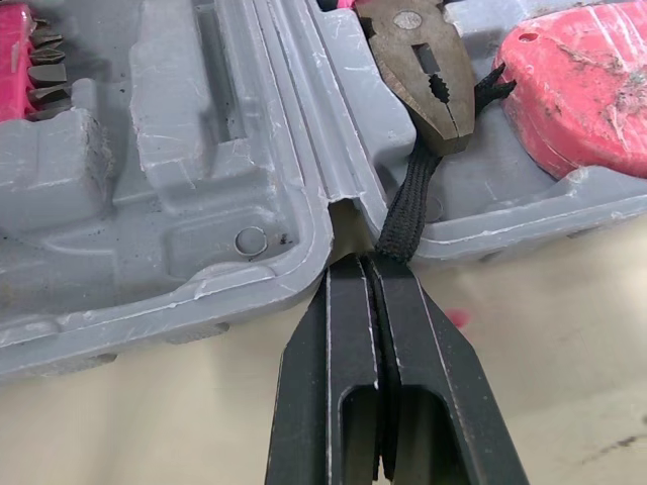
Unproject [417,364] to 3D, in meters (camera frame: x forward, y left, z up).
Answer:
(0.060, -0.014, -0.019)

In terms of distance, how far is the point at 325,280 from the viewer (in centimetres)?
8.4

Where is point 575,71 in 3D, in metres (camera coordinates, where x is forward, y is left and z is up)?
(0.102, -0.067, 0.045)

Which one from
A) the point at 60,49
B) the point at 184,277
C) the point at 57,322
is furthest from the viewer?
the point at 60,49

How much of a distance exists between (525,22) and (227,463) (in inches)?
5.42

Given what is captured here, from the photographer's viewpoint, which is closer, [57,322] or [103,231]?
[57,322]

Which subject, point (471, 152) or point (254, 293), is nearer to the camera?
point (254, 293)

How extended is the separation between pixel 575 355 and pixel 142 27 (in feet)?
0.472

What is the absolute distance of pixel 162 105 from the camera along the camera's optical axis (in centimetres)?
10.3

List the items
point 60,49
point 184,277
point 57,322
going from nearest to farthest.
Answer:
point 57,322 → point 184,277 → point 60,49

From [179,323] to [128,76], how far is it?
0.291 ft

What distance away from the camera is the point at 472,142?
11.1 centimetres

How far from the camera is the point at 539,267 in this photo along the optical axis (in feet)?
0.318

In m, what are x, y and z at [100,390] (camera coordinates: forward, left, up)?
(0.088, 0.050, -0.033)

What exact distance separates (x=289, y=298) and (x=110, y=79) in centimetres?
9.4

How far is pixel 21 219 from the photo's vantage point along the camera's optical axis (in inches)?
3.76

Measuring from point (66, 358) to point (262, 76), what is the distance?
7.9 centimetres

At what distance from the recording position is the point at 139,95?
0.343ft

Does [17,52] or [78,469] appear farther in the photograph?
[17,52]

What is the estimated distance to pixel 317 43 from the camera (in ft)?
0.353

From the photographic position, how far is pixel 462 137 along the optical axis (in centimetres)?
10.0

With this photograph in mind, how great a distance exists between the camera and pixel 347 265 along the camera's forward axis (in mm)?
88
